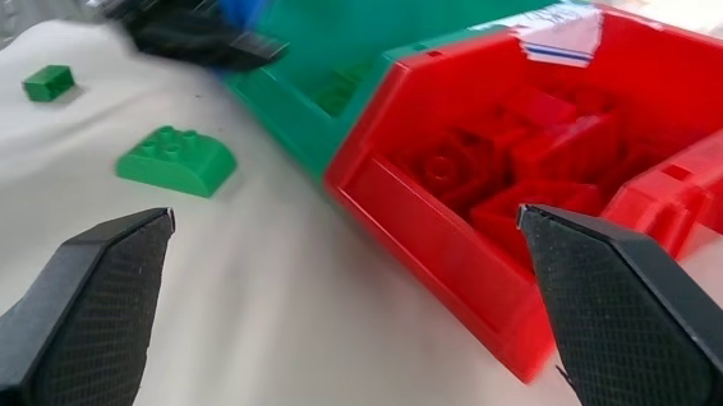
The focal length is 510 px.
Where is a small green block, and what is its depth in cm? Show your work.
Pixel: (184, 161)
Edge pixels: (133, 148), (233, 172)
Apparent size = √((233 − 133)² + (172 − 148)²) = 103 px
Real size ≈ 5.7 cm
Distance = focal length × real size / apparent size = 510 × 5.7 / 103 = 28.2 cm
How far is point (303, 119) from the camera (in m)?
0.26
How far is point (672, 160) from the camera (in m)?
0.16
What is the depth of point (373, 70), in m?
0.23
